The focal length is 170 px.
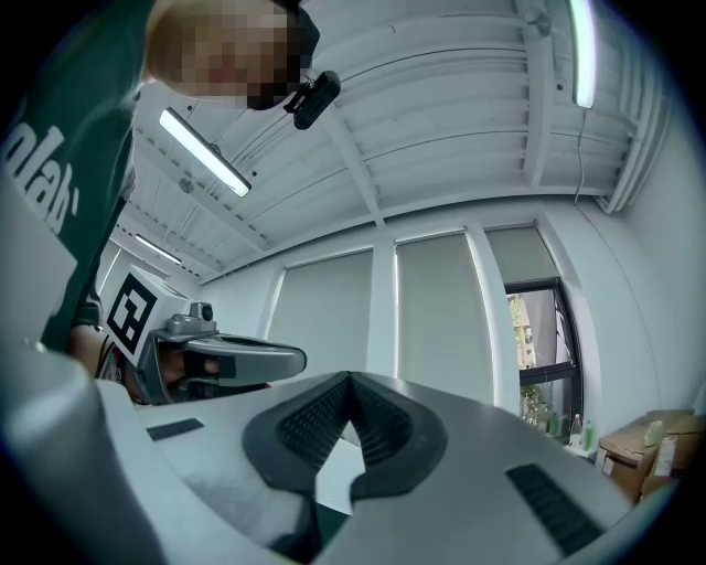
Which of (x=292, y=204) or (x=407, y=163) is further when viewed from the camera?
(x=292, y=204)

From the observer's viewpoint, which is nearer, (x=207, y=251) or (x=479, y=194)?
(x=479, y=194)

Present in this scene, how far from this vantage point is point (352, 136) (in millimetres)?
1046

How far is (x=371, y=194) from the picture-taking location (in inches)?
53.46

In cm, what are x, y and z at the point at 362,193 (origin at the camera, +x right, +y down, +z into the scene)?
(8.2, -81.4, 135.3)

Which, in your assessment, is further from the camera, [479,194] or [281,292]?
[281,292]

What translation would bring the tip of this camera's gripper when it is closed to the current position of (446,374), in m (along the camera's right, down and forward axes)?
(0.686, 0.591, 0.936)

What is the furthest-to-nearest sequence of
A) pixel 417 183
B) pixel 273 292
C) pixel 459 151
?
pixel 273 292
pixel 417 183
pixel 459 151

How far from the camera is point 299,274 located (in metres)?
2.156

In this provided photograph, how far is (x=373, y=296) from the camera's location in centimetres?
142.0

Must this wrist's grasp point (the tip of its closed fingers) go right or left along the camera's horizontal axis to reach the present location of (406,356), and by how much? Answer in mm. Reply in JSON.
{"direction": "right", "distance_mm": 430}

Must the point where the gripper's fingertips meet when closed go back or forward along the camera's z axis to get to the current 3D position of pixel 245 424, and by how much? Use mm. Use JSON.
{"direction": "back", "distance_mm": 63}

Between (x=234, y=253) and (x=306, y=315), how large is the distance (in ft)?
6.316

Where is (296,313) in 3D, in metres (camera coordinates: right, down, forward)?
(-0.667, 0.325, 1.887)

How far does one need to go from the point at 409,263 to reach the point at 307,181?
4.199 feet

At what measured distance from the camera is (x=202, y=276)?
11.479ft

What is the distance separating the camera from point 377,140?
1.062m

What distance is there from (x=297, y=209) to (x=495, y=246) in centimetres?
207.4

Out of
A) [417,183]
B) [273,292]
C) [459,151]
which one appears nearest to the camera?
[459,151]

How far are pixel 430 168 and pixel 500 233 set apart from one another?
2.959ft

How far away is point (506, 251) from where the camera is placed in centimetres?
117.2

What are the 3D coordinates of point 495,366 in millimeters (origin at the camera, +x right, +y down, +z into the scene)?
(980, 554, 871)

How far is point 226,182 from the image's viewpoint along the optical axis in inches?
43.38

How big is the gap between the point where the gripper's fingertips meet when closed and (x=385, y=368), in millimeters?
1175

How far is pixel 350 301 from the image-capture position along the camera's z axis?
1.640m

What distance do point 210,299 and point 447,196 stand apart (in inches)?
176.55

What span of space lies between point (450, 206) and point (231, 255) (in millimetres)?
3374
